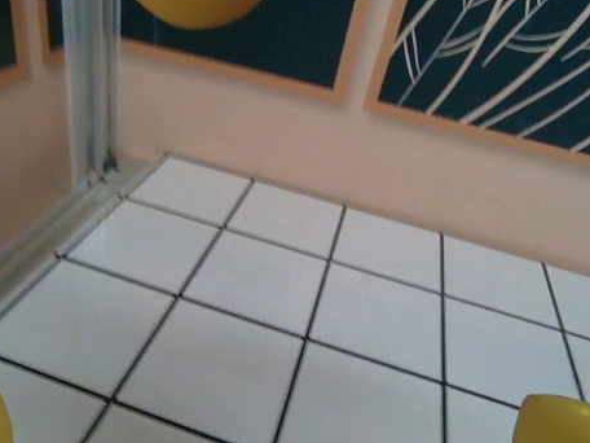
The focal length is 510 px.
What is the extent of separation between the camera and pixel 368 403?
333 millimetres

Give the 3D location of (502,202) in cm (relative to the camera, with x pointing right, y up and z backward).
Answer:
(19.8, 1.8, -50.6)

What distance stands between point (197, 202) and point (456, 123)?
250mm

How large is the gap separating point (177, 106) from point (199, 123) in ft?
0.09

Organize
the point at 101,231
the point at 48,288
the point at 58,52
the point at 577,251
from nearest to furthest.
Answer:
the point at 48,288 → the point at 101,231 → the point at 58,52 → the point at 577,251

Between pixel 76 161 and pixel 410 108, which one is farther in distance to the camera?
pixel 76 161

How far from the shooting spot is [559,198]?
49.2 cm

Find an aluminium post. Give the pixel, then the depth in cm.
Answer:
(89, 48), 48.2 cm

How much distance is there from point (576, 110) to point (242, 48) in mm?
297

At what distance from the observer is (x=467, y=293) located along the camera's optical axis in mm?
454

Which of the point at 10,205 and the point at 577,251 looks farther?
the point at 577,251

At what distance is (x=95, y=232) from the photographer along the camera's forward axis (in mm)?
420

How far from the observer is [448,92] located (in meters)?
0.47

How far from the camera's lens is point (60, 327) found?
33.0 cm

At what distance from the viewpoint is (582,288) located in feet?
1.62

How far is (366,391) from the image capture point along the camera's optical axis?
1.119 ft

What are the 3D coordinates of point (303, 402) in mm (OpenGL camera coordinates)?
(5, -114, -323)

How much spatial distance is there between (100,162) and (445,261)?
14.65 inches
